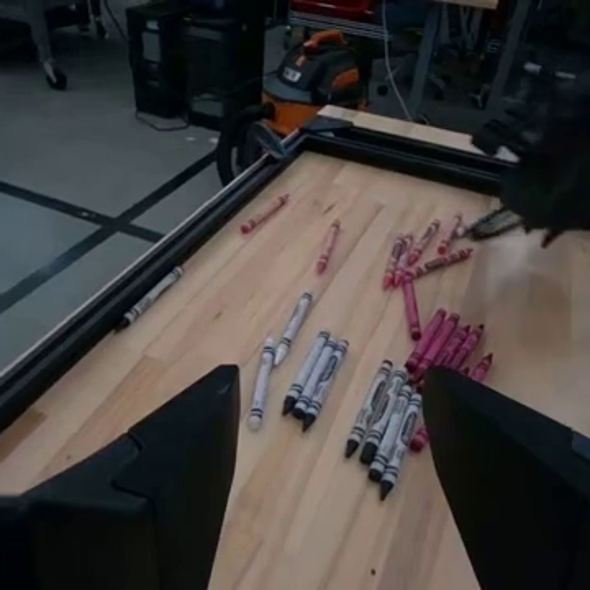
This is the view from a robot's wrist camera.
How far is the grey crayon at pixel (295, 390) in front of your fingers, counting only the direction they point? about 23.1 centimetres
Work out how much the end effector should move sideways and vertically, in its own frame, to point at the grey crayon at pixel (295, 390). 0.9 centimetres left and 13.1 centimetres down
